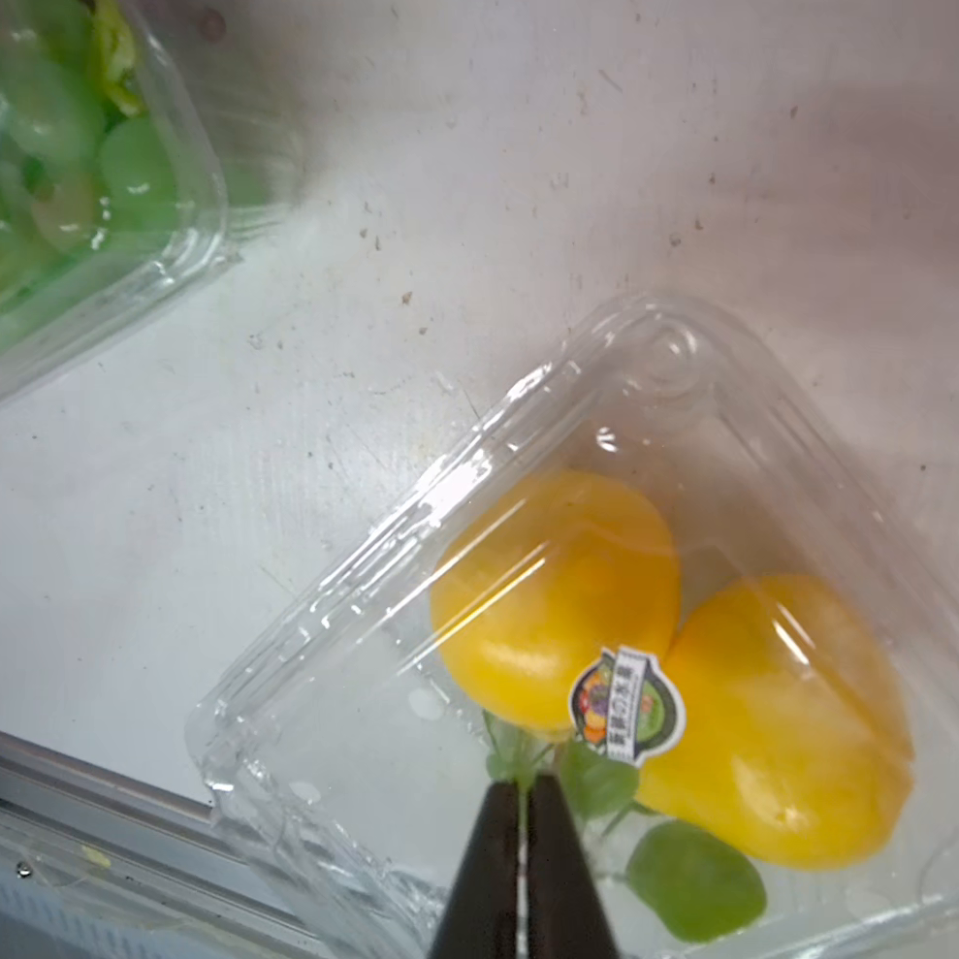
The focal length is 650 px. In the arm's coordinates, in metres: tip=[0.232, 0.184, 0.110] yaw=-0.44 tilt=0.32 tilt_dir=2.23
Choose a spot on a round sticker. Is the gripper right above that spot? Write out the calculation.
Round sticker: at (625, 703)
Spot straight below the gripper: (598, 627)
Offset right in the picture ≈ 0.007 m
Offset up in the picture ≈ -0.013 m
Picture right, in the arm's axes = (cos(yaw), sin(yaw)) = (cos(-0.44), sin(-0.44)) = (0.905, -0.426)
Picture up, in the arm's axes = (-sin(yaw), cos(yaw)) = (0.426, 0.905)
Move = offset right · picture right + offset up · picture up = 0.007 · (0.905, -0.426) + (-0.013) · (0.426, 0.905) = (0.001, -0.015) m
Target = tip + move = (0.232, 0.184) + (0.001, -0.015) = (0.233, 0.169) m
Distance to move = √(0.001² + (-0.015)²) = 0.015 m
Lined up (within 0.02 m)? 0.015 < 0.02, so yes
